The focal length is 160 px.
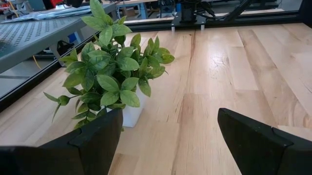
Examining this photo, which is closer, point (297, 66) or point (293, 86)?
point (293, 86)

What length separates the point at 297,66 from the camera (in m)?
0.326

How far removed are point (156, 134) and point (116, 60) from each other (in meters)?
0.130

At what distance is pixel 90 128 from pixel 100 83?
9.9 centimetres

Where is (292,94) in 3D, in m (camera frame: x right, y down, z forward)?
(0.232, 0.009, 0.267)

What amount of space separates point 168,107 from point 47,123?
226mm

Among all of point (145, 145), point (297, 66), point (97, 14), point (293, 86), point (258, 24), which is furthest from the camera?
point (258, 24)

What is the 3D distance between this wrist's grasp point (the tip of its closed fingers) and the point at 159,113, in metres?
0.167

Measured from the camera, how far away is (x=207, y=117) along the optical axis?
0.834 feet

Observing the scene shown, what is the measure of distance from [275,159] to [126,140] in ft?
0.681

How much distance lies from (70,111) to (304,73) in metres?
0.465

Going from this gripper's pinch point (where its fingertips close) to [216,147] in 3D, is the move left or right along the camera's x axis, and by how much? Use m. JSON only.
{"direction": "right", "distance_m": 0.070}

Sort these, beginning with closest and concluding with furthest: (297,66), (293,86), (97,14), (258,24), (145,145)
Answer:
(97,14)
(145,145)
(293,86)
(297,66)
(258,24)

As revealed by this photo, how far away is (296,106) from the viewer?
0.247 metres

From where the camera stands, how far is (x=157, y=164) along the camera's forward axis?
0.205m

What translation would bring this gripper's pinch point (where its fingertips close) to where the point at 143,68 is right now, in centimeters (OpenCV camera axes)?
(-2.6, -4.4, 8.0)

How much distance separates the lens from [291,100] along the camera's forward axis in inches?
10.17

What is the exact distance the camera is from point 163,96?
0.310m

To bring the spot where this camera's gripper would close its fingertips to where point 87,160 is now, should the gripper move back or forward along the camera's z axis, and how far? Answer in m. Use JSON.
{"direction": "back", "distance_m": 0.046}

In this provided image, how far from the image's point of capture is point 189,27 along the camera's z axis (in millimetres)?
574

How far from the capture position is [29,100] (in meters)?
0.362

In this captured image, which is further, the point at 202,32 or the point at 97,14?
the point at 202,32

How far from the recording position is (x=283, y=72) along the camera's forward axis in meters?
0.318

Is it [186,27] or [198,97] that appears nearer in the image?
[198,97]

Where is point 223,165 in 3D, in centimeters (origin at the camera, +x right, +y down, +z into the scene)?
(8.1, 9.5, 19.3)

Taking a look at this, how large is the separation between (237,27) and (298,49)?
21.0 cm

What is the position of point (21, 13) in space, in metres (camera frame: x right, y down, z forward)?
(-1.931, -1.083, 2.231)
